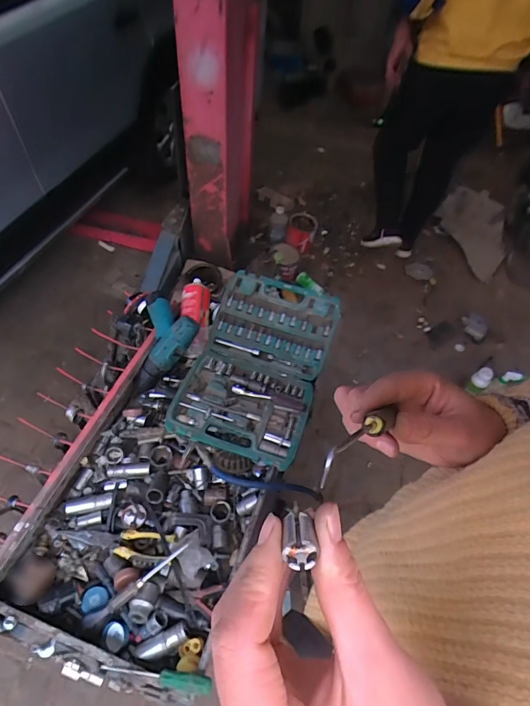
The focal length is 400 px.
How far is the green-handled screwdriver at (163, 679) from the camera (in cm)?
53.4
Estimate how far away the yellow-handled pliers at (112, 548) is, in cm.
65.3
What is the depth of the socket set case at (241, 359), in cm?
80.4
